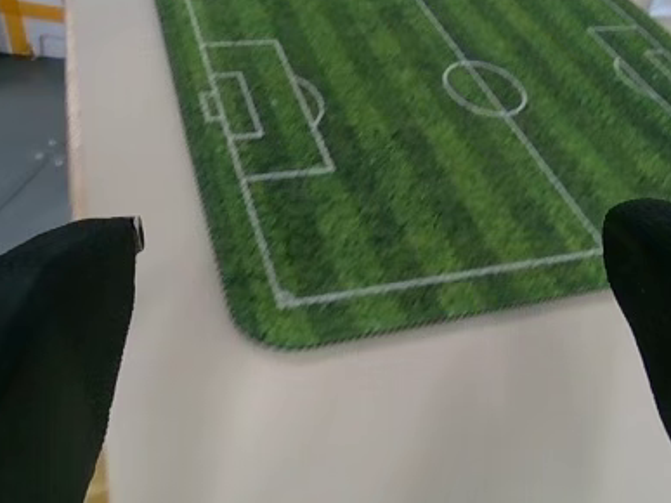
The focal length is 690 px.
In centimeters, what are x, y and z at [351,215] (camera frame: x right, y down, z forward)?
(0.5, -1.1, 20.4)

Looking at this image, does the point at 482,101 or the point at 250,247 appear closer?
the point at 250,247

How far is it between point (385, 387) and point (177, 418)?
4.9 cm

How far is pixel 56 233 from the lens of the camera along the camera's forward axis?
85 mm

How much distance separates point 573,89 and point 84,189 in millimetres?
189

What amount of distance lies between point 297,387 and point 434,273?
0.174 feet

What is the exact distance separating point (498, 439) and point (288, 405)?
0.049 meters

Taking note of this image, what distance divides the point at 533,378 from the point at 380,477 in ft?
0.159

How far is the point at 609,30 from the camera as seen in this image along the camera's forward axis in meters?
0.308

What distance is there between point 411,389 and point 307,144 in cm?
9.2

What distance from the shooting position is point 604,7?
1.061ft

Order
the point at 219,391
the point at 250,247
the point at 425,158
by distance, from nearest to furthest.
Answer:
1. the point at 219,391
2. the point at 250,247
3. the point at 425,158

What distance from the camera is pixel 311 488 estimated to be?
14.9cm

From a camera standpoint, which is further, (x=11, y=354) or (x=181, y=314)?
(x=181, y=314)

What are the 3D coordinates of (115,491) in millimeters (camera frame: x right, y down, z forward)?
(-45, 49, 144)

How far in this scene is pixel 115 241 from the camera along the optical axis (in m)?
0.090

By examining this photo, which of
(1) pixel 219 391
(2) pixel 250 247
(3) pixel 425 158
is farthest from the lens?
(3) pixel 425 158

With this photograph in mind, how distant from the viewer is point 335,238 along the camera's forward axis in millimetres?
198

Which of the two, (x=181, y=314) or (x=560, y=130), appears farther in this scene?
(x=560, y=130)

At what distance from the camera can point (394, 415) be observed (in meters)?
0.163

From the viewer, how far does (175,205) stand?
20.0 cm

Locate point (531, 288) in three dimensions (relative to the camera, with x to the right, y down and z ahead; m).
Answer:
(0.055, 0.010, 0.194)

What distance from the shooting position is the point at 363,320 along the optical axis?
0.179 metres
